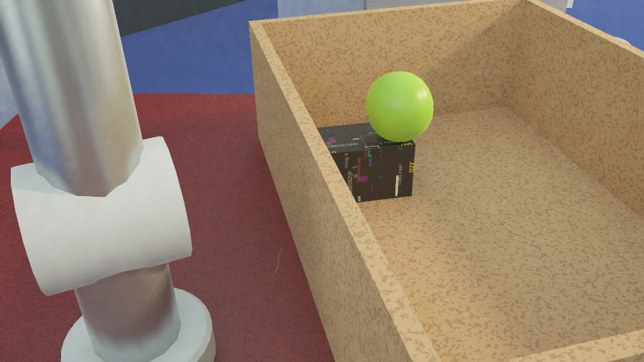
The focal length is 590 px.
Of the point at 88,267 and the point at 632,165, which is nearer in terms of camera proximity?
the point at 88,267

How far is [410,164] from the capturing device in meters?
0.69

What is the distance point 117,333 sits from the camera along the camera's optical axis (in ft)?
1.45

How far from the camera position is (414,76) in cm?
64.5

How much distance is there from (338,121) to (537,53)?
0.954 ft

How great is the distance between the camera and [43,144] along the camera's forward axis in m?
0.37

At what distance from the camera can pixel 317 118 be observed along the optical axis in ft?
2.78

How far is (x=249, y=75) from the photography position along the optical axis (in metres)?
2.70

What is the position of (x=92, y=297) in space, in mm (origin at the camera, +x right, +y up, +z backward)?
(-166, -84, -425)

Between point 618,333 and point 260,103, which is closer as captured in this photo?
point 618,333

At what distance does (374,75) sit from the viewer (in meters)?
0.83

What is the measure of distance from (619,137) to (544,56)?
173 millimetres

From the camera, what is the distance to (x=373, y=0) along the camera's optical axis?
1.56 m

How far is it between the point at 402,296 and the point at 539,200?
1.410 feet

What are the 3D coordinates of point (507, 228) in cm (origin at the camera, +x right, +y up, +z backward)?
(20.6, -5.2, -65.5)

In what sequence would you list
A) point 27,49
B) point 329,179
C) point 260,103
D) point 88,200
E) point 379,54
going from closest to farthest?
point 27,49, point 88,200, point 329,179, point 260,103, point 379,54

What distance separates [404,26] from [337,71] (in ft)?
0.36

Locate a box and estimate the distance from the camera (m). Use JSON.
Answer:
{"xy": [371, 161], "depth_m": 0.676}
